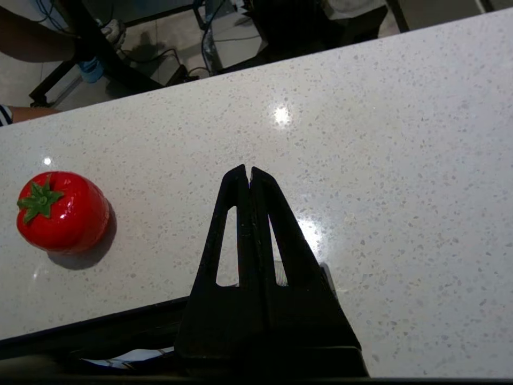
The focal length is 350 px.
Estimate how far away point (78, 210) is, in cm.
28.9
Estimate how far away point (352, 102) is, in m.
0.32
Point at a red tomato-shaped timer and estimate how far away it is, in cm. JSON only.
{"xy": [60, 212], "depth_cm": 28.5}
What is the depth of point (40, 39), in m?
1.13
